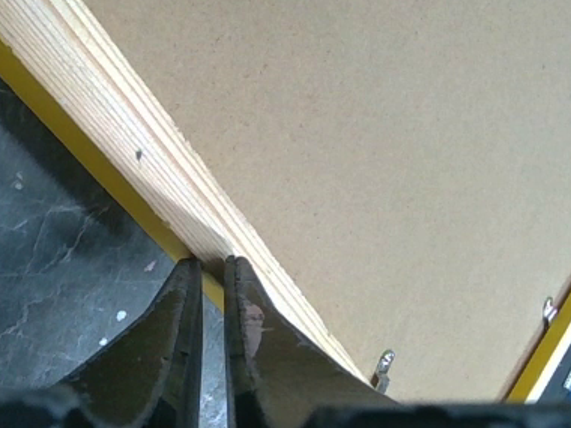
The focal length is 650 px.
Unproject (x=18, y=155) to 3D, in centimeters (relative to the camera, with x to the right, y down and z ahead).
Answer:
(-5.3, -1.2, 12.5)

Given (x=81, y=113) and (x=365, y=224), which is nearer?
(x=81, y=113)

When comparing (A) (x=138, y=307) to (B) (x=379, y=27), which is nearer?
(A) (x=138, y=307)

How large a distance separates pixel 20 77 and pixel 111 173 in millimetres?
26

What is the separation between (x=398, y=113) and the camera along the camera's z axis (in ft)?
0.658

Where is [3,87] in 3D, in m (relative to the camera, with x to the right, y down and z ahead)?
(-0.054, -0.024, 0.119)

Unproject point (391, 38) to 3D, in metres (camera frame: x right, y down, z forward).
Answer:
(0.030, -0.050, 0.187)

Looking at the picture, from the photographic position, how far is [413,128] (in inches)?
8.20

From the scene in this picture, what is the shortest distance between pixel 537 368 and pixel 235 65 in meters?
0.250

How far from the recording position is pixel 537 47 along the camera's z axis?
0.823ft

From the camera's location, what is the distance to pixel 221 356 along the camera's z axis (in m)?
0.185

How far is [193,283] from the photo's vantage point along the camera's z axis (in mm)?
123

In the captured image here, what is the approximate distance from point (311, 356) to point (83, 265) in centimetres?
7.3

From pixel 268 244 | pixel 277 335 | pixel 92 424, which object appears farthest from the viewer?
pixel 268 244

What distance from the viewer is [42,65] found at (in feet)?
0.347

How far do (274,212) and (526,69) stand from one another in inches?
5.19

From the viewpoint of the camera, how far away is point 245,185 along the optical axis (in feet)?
0.532

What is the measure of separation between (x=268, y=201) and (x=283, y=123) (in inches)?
0.82

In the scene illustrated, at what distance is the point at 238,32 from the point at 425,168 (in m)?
0.097

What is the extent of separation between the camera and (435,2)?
19.7 cm

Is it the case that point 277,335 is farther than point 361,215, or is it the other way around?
point 361,215

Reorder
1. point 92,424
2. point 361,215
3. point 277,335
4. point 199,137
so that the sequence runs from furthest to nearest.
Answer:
point 361,215 → point 199,137 → point 277,335 → point 92,424

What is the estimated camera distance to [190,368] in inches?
3.55
